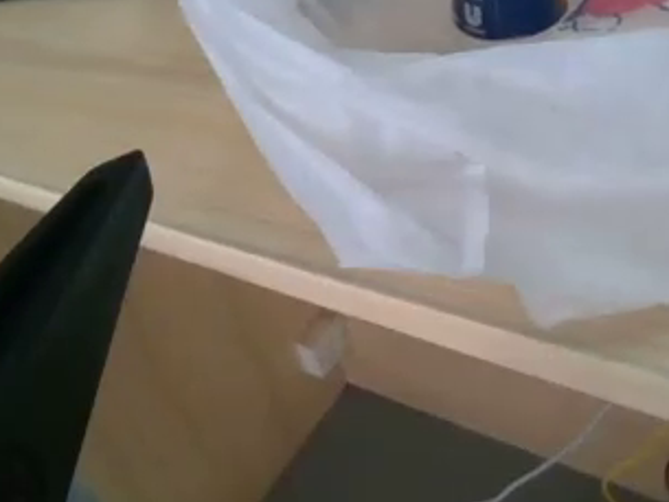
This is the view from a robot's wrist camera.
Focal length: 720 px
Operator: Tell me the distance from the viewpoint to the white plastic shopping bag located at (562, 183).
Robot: 22.8 centimetres
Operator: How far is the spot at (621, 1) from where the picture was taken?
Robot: 37.6 centimetres
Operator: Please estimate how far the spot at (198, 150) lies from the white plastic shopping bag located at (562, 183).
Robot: 20.7 centimetres
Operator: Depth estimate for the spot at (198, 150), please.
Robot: 37.7 centimetres
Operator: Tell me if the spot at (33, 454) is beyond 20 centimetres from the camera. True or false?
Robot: false
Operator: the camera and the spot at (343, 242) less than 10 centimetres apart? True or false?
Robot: false
